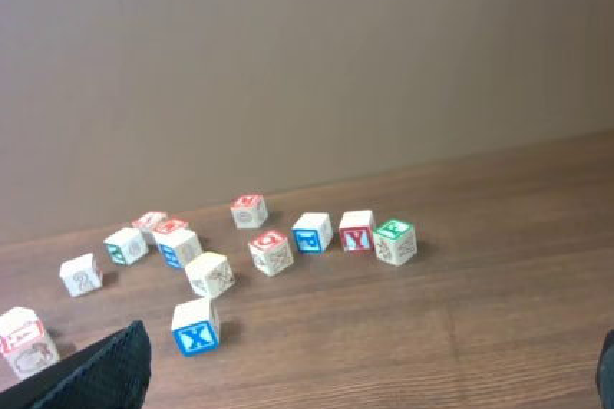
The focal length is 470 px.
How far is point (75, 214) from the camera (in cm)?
62.8
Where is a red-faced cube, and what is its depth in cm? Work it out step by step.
Pixel: (357, 223)
Endpoints: (357, 211), (357, 250)
Size in the image = 250 - 211 = 39 px
Real size: about 3.9 cm
Distance = focal length * real size / size in the image = 470 * 3.9 / 39 = 47.0 cm
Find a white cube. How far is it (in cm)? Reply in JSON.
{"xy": [81, 273], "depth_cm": 47.9}
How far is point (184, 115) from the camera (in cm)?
58.4
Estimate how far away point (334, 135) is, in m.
0.61
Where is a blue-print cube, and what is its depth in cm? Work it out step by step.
Pixel: (195, 319)
Endpoints: (188, 303), (204, 351)
Size in the image = sqrt((204 - 188)^2 + (351 - 303)^2) = 51 px
Real size: about 4.0 cm
Distance = focal length * real size / size in the image = 470 * 4.0 / 51 = 36.9 cm
